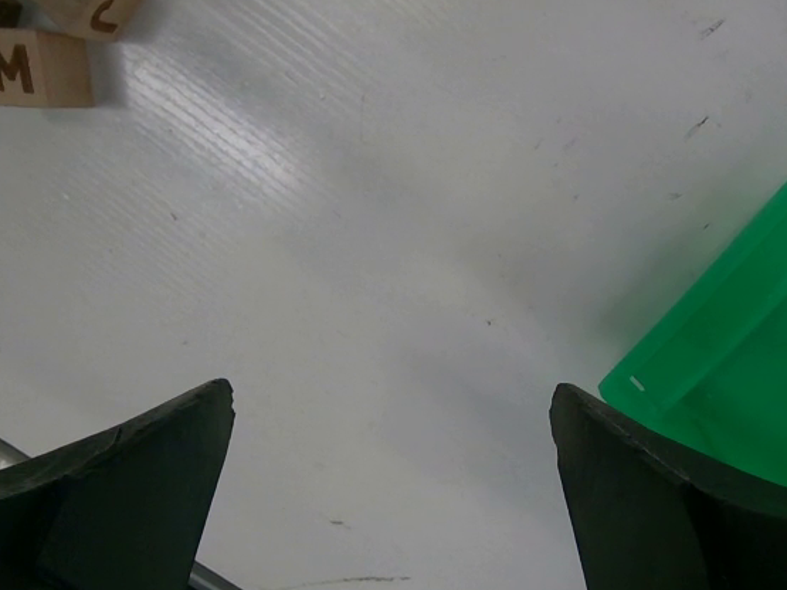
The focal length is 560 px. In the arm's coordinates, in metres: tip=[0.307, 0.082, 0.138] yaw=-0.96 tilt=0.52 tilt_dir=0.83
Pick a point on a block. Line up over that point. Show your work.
Block: at (31, 68)
Going straight down, the gripper lands at: (435, 269)
Error right in the image ~ -0.164 m
Error up in the image ~ 0.089 m
Image right, in the arm's axes = (cos(yaw), sin(yaw)) = (cos(-0.96), sin(-0.96)) = (0.574, -0.819)
Image up, in the arm's axes = (-sin(yaw), cos(yaw)) = (0.819, 0.574)
Move = error right * image right + error up * image up = -0.164 * (0.574, -0.819) + 0.089 * (0.819, 0.574) = (-0.021, 0.185) m
New position = tip + move = (0.307, 0.082) + (-0.021, 0.185) = (0.286, 0.267) m
Length of the move = sqrt((-0.021)**2 + 0.185**2) = 0.186 m
Lined up before the move (within 0.02 m)? 0.186 >= 0.02, so no
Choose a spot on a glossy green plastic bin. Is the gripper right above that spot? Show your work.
Glossy green plastic bin: at (740, 376)
Going straight down, the gripper lands at: (435, 269)
Error right in the image ~ 0.148 m
Error up in the image ~ -0.048 m
Image right, in the arm's axes = (cos(yaw), sin(yaw)) = (cos(-0.96), sin(-0.96)) = (0.574, -0.819)
Image up, in the arm's axes = (-sin(yaw), cos(yaw)) = (0.819, 0.574)
Move = error right * image right + error up * image up = 0.148 * (0.574, -0.819) + (-0.048) * (0.819, 0.574) = (0.046, -0.149) m
New position = tip + move = (0.307, 0.082) + (0.046, -0.149) = (0.353, -0.067) m
Length of the move = sqrt(0.046**2 + (-0.149)**2) = 0.156 m
Lined up (within 0.02 m)? 0.156 >= 0.02, so no
